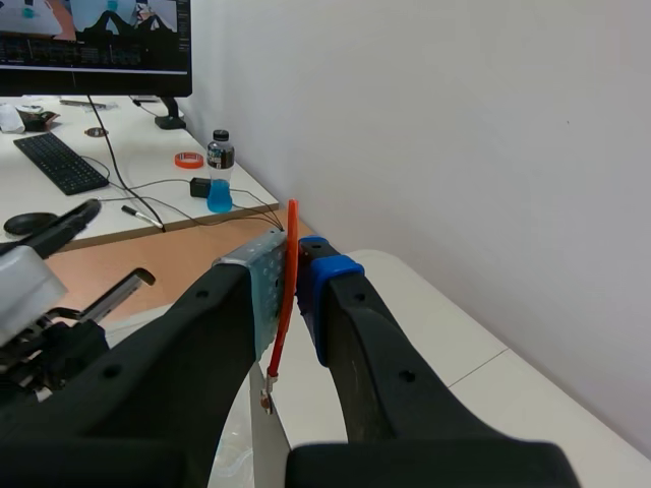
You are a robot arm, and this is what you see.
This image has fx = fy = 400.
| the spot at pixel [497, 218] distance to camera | 66.7 cm |
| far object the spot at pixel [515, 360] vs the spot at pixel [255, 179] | the spot at pixel [255, 179] |
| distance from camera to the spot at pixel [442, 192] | 74.5 cm |
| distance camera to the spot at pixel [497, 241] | 67.6 cm |
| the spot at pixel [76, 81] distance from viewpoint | 117.6 cm |
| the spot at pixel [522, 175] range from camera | 61.8 cm |
